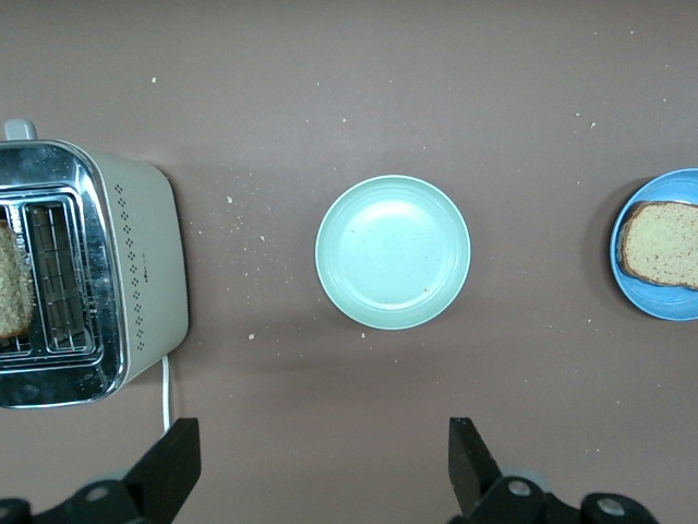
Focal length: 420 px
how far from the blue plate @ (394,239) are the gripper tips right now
40.9cm

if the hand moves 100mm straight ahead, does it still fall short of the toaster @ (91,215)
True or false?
True

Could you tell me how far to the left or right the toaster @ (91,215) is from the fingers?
Left 22.3cm

